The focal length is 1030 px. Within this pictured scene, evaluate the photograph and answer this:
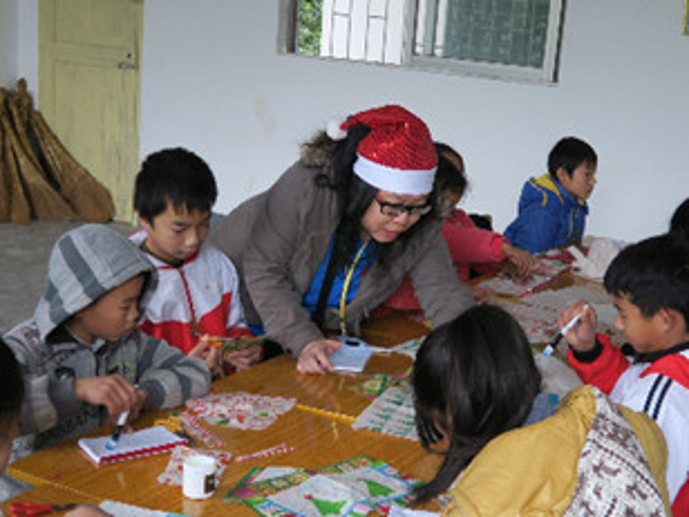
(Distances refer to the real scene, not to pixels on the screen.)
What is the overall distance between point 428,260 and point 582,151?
1.65 metres

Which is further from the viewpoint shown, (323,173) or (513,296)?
(513,296)

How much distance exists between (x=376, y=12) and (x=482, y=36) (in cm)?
72

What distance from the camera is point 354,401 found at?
2.47 m

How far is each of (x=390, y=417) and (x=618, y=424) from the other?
39.3 inches

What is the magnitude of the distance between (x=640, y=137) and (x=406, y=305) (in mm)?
2821

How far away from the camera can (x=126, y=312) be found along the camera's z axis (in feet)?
7.33

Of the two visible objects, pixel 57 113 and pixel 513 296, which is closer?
pixel 513 296

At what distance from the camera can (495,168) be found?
6153 millimetres

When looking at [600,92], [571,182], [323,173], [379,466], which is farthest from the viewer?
[600,92]

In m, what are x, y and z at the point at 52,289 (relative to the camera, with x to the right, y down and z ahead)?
(-0.61, 0.07, 2.19)

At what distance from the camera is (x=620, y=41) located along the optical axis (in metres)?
5.64

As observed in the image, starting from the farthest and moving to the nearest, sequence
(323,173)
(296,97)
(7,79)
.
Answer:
(7,79), (296,97), (323,173)

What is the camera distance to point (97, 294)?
2155 mm

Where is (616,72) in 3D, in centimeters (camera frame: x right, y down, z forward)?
(150, -102, 567)

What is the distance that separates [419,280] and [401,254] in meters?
0.10

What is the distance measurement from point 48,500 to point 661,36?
457cm

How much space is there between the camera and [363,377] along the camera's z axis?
2.66 m

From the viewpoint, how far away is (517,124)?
19.7 feet

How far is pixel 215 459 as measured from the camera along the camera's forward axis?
6.47 feet

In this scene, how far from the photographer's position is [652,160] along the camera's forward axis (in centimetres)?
564

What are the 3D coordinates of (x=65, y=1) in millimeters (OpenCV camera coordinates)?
(-2035, -1880, 7770)

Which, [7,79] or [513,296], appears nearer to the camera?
[513,296]
